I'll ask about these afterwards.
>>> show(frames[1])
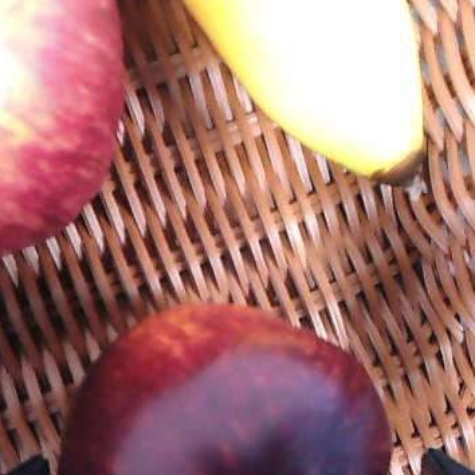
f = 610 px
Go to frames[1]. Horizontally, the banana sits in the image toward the right.
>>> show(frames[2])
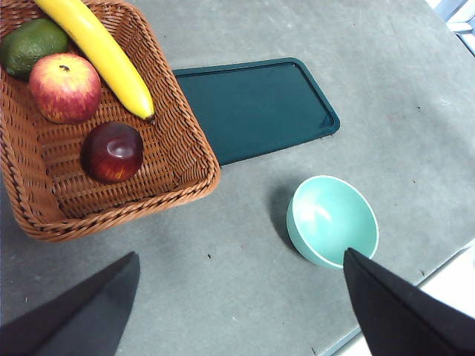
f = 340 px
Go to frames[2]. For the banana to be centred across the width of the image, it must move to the right.
